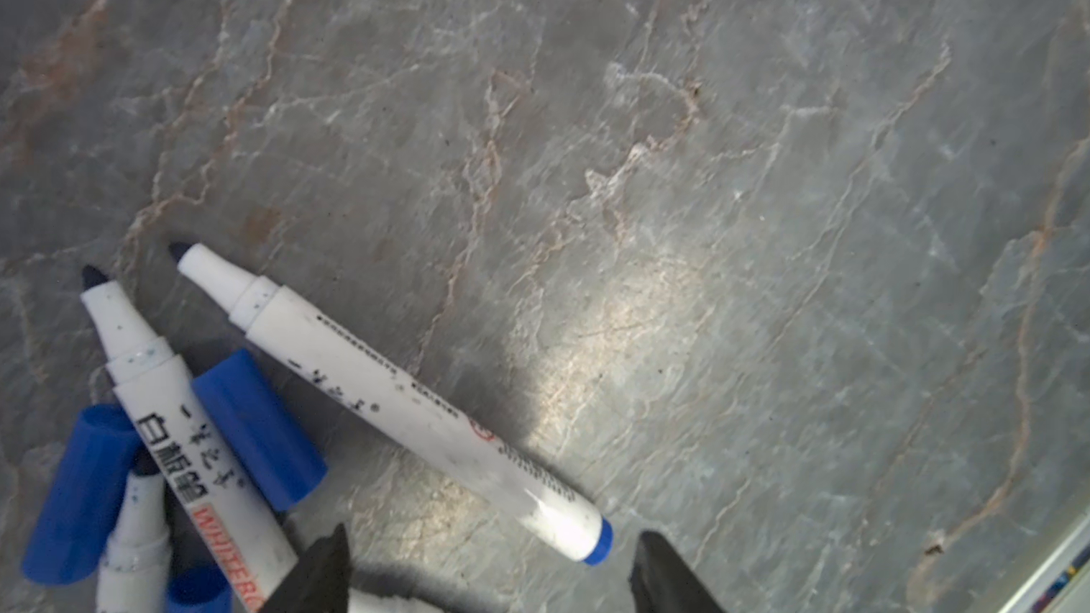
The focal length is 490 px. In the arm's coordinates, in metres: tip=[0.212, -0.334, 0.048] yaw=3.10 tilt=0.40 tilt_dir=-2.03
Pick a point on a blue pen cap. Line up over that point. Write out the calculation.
Blue pen cap: pixel (200, 592)
Going straight down, the gripper lands at: (452, 480)
Offset right in the picture ≈ -0.060 m
Offset up in the picture ≈ -0.017 m
Picture right, in the arm's axes = (cos(yaw), sin(yaw)) = (cos(3.10), sin(3.10)) = (-0.999, 0.042)
Picture up, in the arm's axes = (-sin(yaw), cos(yaw)) = (-0.042, -0.999)
Move = offset right * picture right + offset up * picture up = -0.060 * (-0.999, 0.042) + (-0.017) * (-0.042, -0.999) = (0.061, 0.014) m
New position = tip + move = (0.212, -0.334) + (0.061, 0.014) = (0.273, -0.320) m
Length of the move = sqrt(0.061^2 + 0.014^2) = 0.063 m
Lined up before the move (within 0.02 m)? 0.063 >= 0.02, so no
